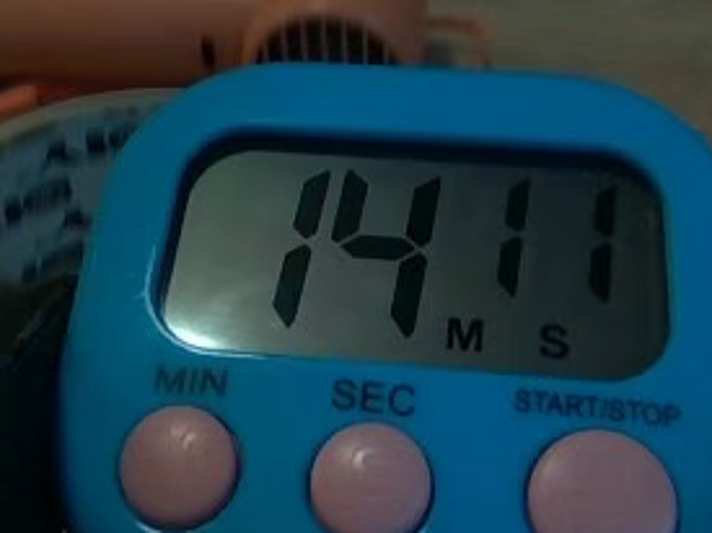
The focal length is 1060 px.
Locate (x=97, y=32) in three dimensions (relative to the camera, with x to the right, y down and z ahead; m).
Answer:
(-0.063, -0.057, 0.253)

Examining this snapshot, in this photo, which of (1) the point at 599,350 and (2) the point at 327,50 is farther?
(2) the point at 327,50

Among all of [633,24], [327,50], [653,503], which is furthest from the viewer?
[633,24]

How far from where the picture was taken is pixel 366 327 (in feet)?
0.29

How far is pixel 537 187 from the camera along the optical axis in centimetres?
9.5

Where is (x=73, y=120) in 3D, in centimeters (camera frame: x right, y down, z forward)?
(-5.5, -2.9, 20.3)

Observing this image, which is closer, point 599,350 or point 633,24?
point 599,350

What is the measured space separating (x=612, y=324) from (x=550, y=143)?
1.8 centimetres

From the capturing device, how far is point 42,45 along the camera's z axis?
257 millimetres

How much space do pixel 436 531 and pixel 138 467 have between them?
0.02 metres

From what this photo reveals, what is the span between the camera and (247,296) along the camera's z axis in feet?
0.30

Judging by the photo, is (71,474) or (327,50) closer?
(71,474)

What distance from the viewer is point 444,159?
0.324ft

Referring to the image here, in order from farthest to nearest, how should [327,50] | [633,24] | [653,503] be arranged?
1. [633,24]
2. [327,50]
3. [653,503]

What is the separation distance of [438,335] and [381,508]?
15 millimetres

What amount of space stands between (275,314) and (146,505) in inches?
0.74

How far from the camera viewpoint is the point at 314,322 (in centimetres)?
9.0

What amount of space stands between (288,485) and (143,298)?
0.02 metres

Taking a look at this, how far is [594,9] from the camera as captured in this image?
307 mm

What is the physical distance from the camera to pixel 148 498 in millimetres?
83

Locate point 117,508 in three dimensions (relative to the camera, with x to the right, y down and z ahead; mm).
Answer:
(-19, 19, 85)

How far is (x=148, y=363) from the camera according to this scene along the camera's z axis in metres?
0.09
